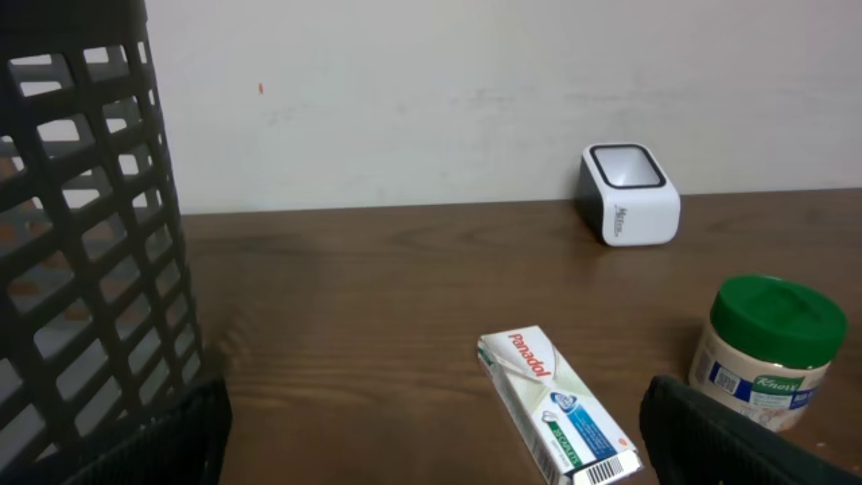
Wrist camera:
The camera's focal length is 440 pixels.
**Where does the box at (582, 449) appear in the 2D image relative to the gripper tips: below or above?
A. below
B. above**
A

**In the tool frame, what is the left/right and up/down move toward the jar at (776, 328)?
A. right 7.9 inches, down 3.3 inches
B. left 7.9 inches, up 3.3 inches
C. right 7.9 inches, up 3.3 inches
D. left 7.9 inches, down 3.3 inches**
A

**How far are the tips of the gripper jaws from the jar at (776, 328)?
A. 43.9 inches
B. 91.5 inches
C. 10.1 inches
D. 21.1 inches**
C

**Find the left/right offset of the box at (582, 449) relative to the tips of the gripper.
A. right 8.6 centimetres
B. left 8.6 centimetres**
A

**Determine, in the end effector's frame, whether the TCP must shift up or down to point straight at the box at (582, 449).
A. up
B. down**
B

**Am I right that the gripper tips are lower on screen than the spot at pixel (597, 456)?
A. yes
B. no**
B

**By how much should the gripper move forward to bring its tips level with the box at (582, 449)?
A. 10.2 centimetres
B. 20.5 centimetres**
A

